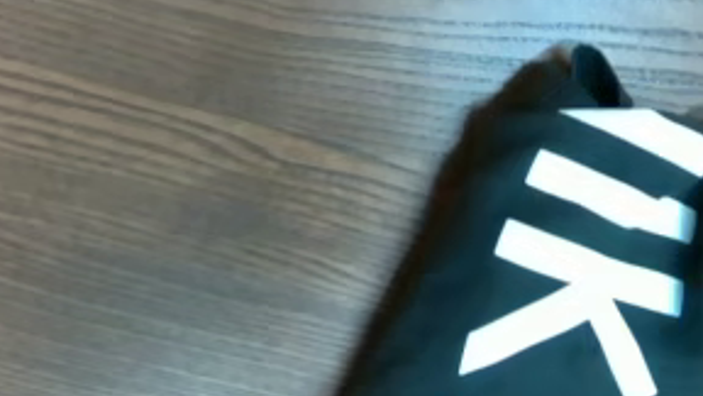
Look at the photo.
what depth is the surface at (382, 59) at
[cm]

Approximately 34.4 cm

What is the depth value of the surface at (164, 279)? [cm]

Approximately 36.5 cm

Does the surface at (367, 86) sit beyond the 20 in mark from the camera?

No

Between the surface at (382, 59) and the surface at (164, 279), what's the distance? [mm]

Approximately 138 mm

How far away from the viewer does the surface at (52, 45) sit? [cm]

Approximately 34.8 cm

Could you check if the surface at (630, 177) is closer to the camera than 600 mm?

Yes

